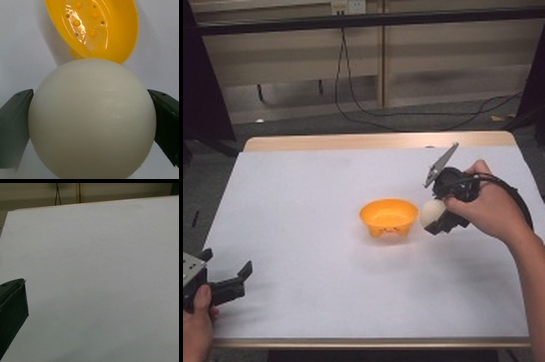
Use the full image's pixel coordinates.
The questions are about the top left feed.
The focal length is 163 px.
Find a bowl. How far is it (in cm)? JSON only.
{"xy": [92, 25], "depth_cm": 16.9}
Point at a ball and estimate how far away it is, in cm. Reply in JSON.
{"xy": [91, 118], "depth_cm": 7.1}
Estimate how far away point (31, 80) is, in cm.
19.3
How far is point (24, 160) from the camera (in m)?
0.182
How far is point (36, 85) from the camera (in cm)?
19.2
